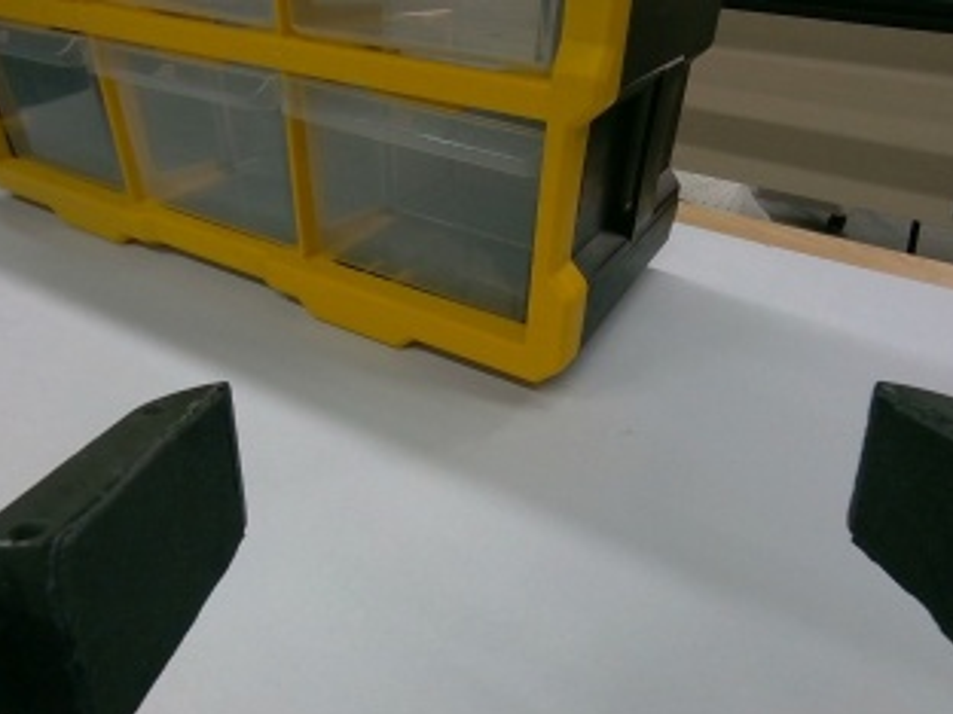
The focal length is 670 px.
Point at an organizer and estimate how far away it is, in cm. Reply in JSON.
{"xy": [401, 154], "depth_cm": 26.2}
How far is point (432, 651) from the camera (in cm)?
17.9
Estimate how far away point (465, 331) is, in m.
0.27
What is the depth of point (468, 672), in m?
0.17
